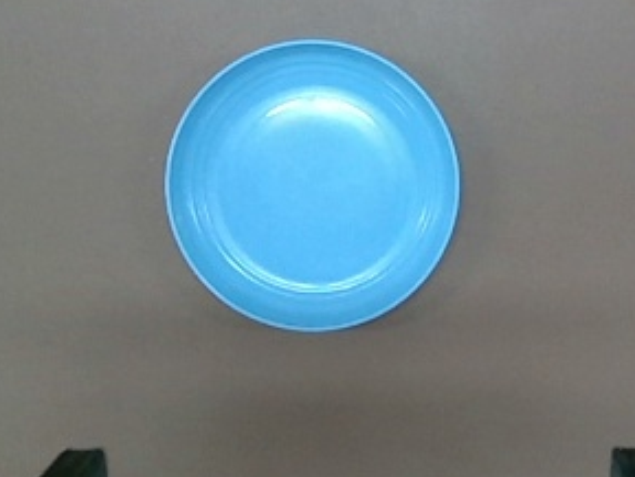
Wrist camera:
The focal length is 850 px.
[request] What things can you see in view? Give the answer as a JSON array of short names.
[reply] ["blue plate", "grey-brown surface", "dark gripper tips"]
[request] Need depth of the point at (253, 425) from the camera.
[reply] about 634 mm
[request] What's the z-distance of the point at (135, 284) from the camera?
[reply] about 624 mm
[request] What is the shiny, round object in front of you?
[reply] It is a blue plate.
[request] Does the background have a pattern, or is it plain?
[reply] Plain, with no pattern
[request] I'm checking: the blue plate @ (310, 185) further than 800 mm from the camera?
[reply] no
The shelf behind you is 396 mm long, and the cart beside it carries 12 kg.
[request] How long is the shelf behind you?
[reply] The shelf behind me is 396 mm long.
